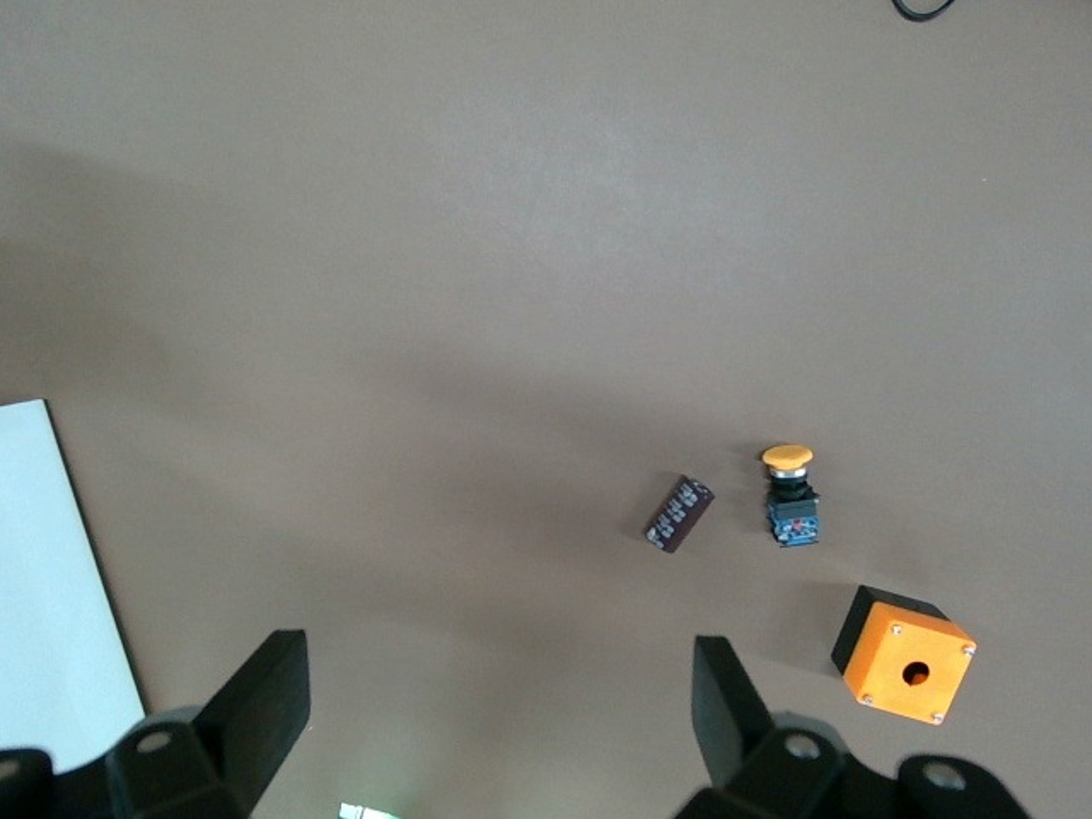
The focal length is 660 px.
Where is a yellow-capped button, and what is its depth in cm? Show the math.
Location: (790, 456)
Edge pixels: (763, 458), (811, 458)
Size in pixels = 811 − 763 = 48 px
Actual size ≈ 3.7 cm
Depth = focal length × actual size ÷ size in pixels = 660 × 3.7 ÷ 48 = 50.9 cm
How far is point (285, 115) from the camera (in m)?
0.528
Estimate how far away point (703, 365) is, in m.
0.547
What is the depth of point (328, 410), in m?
0.574
